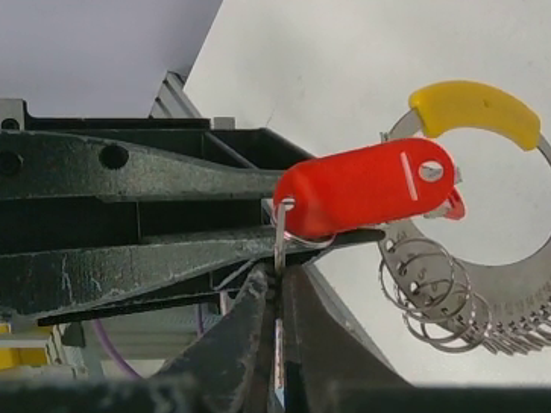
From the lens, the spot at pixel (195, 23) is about 32.7 inches away.
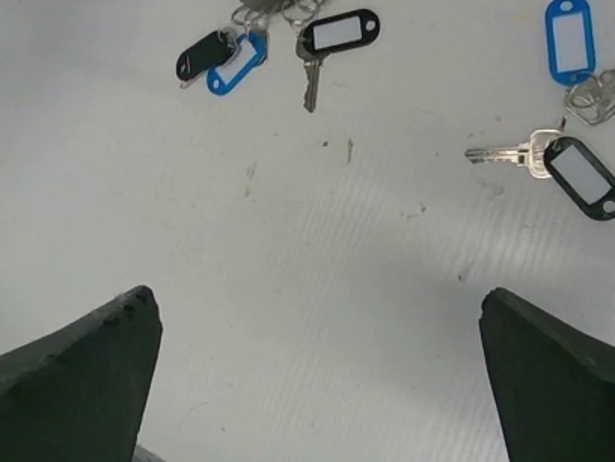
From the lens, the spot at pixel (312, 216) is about 14.0 inches away.
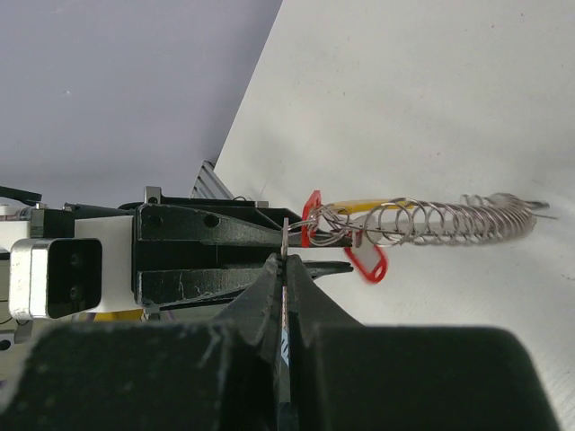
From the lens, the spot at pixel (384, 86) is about 18.8 inches away.
